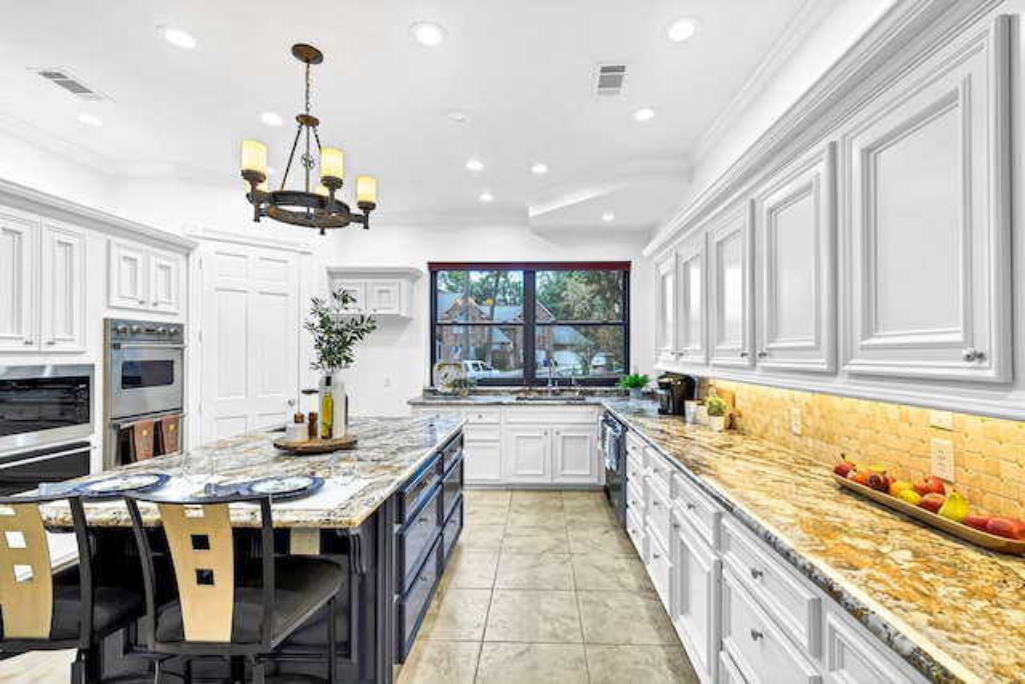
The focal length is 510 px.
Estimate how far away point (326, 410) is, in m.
2.742
